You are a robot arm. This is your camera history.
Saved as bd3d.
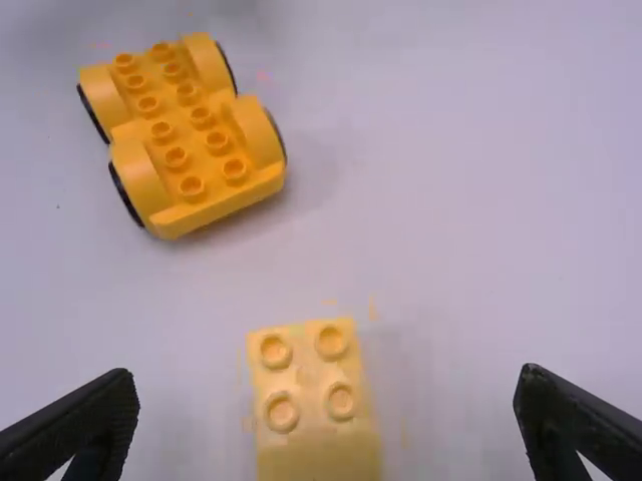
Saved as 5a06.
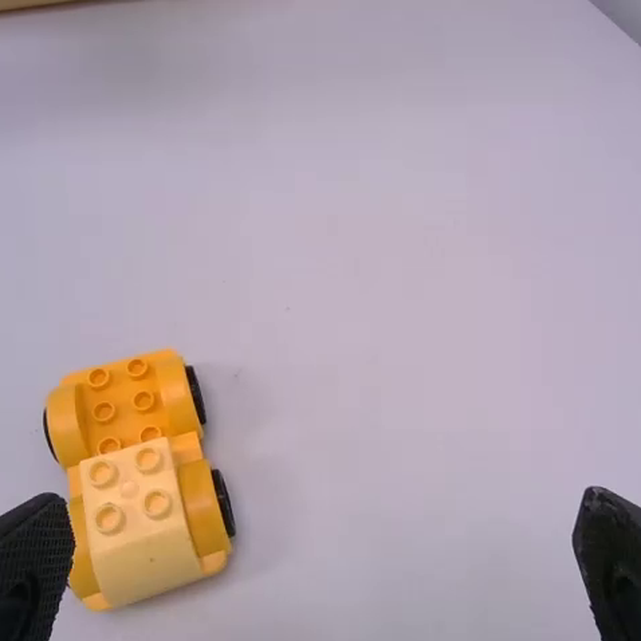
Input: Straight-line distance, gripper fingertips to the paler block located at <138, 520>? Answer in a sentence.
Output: I'd put it at 0.106 m.
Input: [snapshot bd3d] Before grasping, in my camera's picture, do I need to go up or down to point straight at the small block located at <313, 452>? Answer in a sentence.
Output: That's a move down.
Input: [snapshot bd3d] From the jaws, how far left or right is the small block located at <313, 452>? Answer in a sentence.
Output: It's 0.003 m left.
